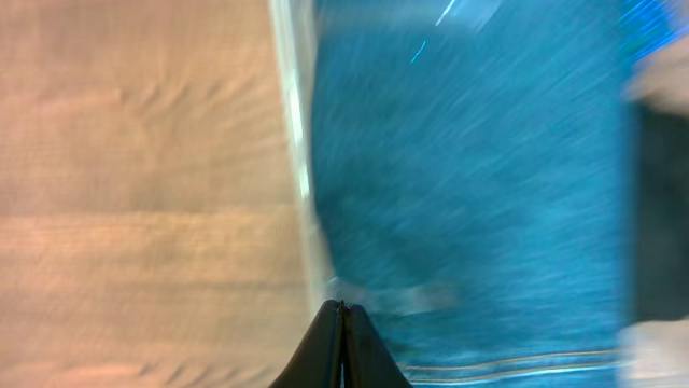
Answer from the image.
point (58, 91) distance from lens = 34 cm
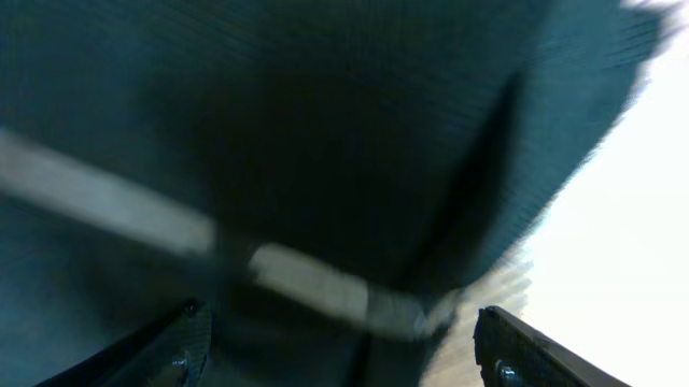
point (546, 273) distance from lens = 11 cm
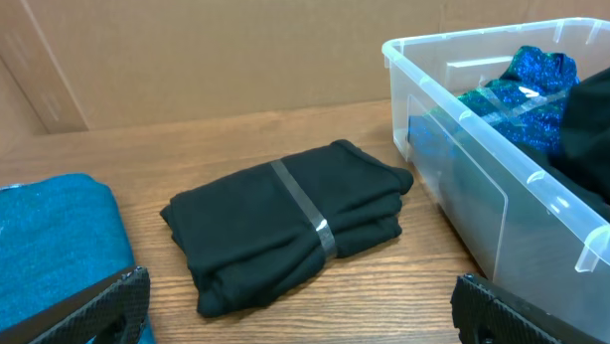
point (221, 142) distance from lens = 53 cm
